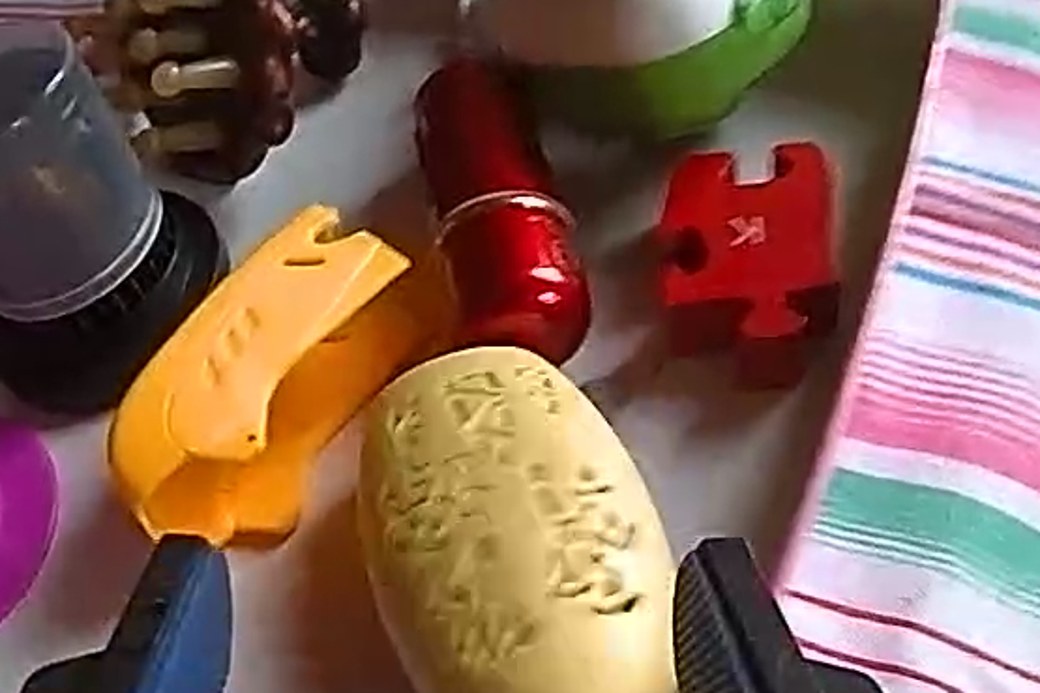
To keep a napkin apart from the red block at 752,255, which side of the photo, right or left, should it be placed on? Left
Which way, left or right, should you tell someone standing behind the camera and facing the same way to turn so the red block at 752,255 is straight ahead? Right
